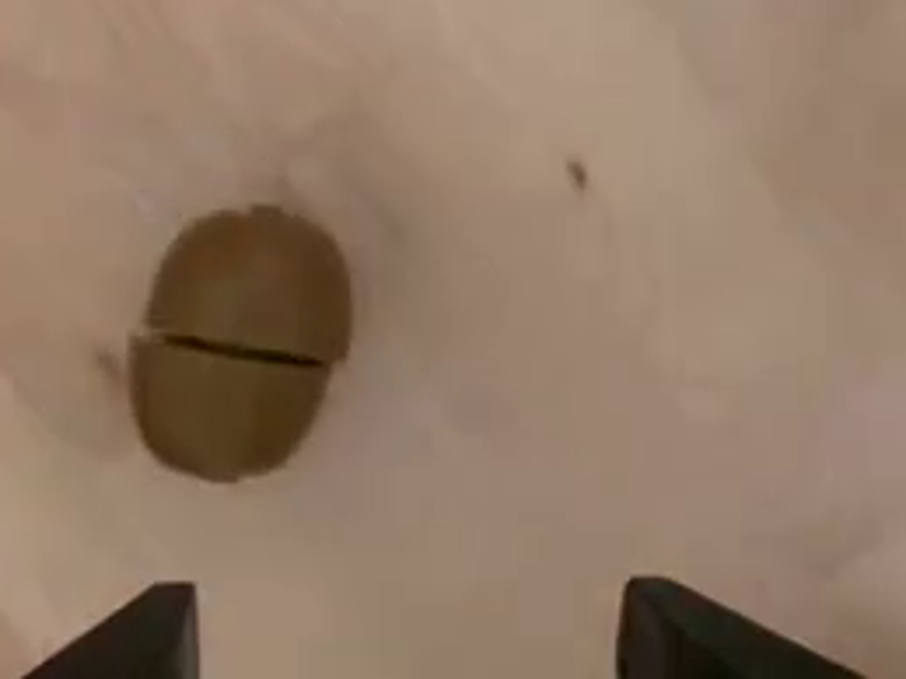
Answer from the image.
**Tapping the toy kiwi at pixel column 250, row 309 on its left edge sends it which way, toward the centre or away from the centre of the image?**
Toward the centre.

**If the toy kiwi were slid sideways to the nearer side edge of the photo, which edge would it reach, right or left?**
Left.

